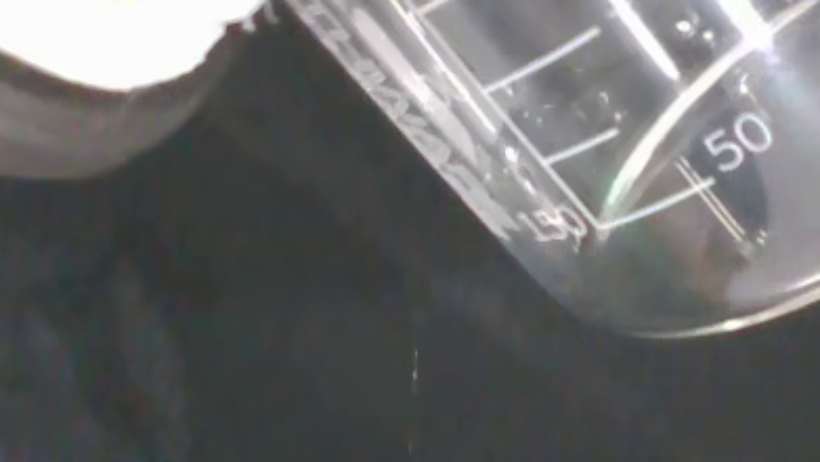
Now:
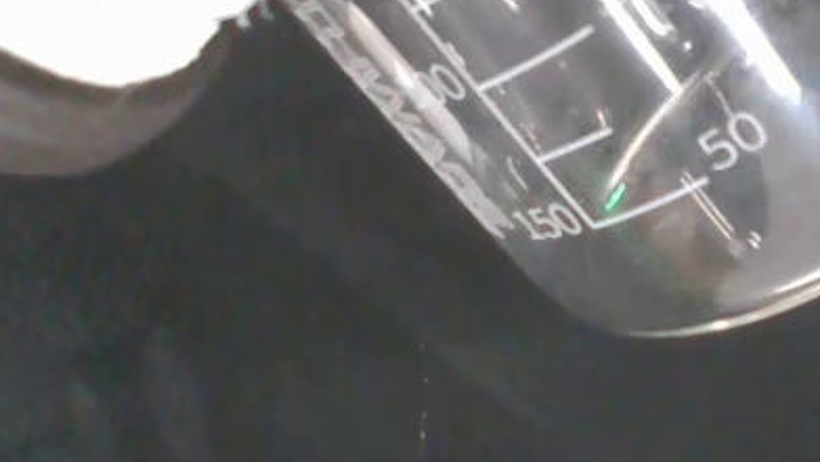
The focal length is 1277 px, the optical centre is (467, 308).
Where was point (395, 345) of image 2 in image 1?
[383, 279]
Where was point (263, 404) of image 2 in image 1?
[240, 342]
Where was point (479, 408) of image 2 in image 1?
[476, 347]
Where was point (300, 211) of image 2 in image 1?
[276, 135]
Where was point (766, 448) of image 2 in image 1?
[789, 390]
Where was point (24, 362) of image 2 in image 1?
out of view
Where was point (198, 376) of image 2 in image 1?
[169, 313]
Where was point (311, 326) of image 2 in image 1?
[291, 259]
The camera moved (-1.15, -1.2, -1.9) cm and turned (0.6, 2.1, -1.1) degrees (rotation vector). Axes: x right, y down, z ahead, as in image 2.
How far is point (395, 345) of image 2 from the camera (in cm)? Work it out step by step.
Same point in image 1: (383, 279)
Lens distortion: small
With the camera's turn undone = (383, 279) rotated by (-0.6, -2.1, 1.1) degrees = (336, 290)
Shift in x = 336 - 395 = -59 px
Pixels from centre = 336 - 467 = -131 px
Depth = (focal length * move right - pixels from centre * move ahead) / shift = (1277 * (-1.15) - (-131) * (-1.9)) / (-59) = (-1468.55 - 248.9) / (-59) = -1717.45 / (-59) = 29.1 cm
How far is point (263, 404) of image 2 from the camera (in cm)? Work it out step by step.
Same point in image 1: (240, 342)
Lens distortion: small
With the camera's turn undone = (240, 342) rotated by (-0.6, -2.1, 1.1) degrees = (191, 351)
Shift in x = 191 - 263 = -72 px
Pixels from centre = 191 - 467 = -276 px
Depth = (focal length * move right - pixels from centre * move ahead) / shift = (1277 * (-1.15) - (-276) * (-1.9)) / (-72) = (-1468.55 - 524.4) / (-72) = -1992.95 / (-72) = 27.7 cm
